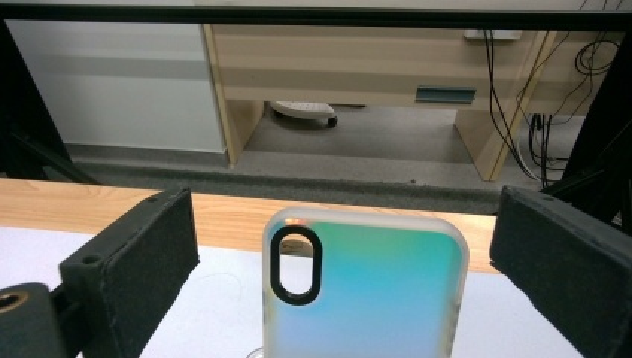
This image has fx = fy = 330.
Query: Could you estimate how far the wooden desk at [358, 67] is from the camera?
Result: 122 centimetres
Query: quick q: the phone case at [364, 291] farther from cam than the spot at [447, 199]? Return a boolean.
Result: false
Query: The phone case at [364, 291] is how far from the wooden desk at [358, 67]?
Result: 120 centimetres
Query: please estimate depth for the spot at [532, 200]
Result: 8 centimetres
